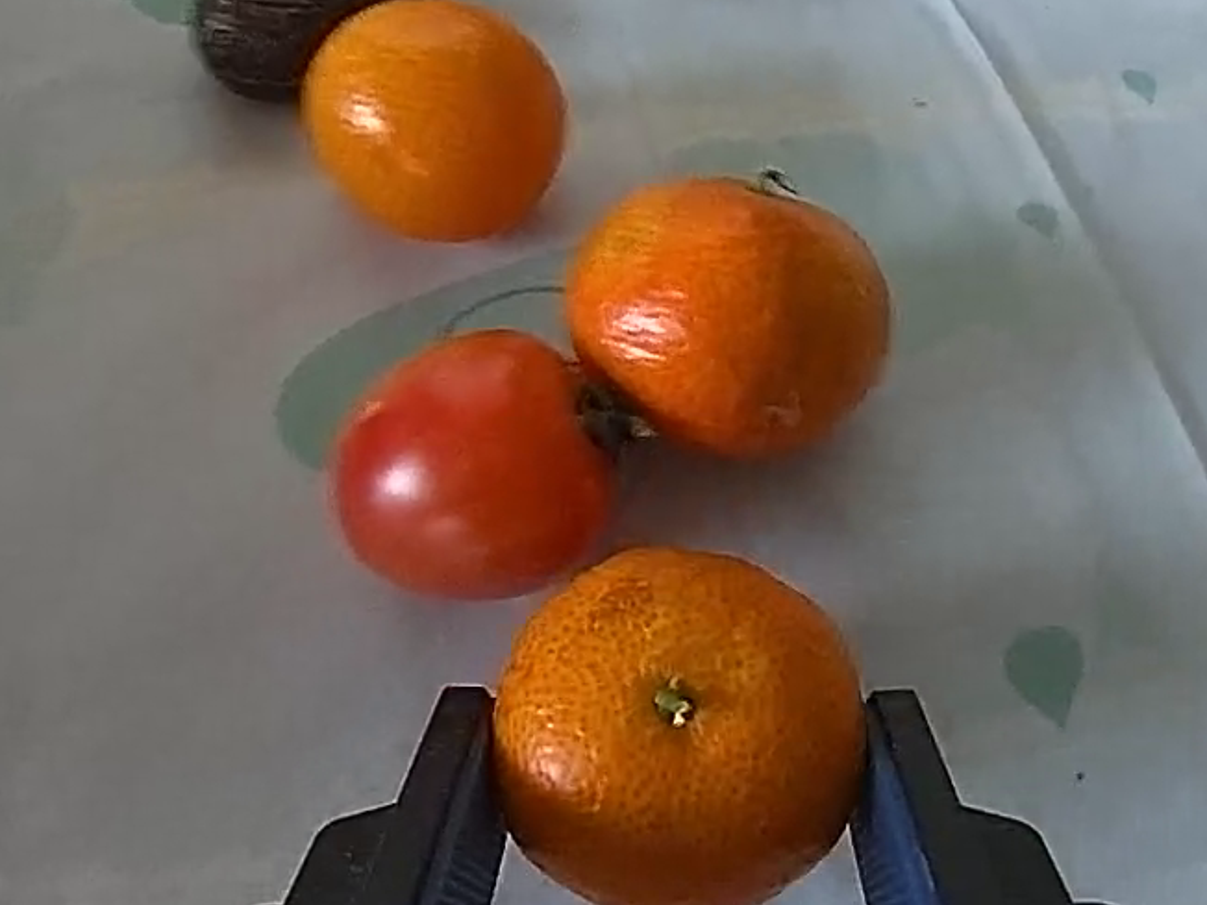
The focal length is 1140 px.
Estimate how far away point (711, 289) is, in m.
0.126
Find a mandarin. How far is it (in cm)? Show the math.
Pixel: (684, 706)
Endpoints: (493, 733), (861, 733)
Apparent size = 861 - 493 = 368 px
True size: about 3.5 cm
Distance = focal length * true size / apparent size = 1140 * 3.5 / 368 = 10.8 cm
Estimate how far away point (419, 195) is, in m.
0.148
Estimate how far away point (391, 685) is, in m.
0.134
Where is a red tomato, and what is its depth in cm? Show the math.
Pixel: (467, 471)
Endpoints: (338, 517), (586, 430)
Apparent size = sqrt((586 - 338)^2 + (517 - 430)^2) = 263 px
True size: about 3.0 cm
Distance = focal length * true size / apparent size = 1140 * 3.0 / 263 = 13.0 cm
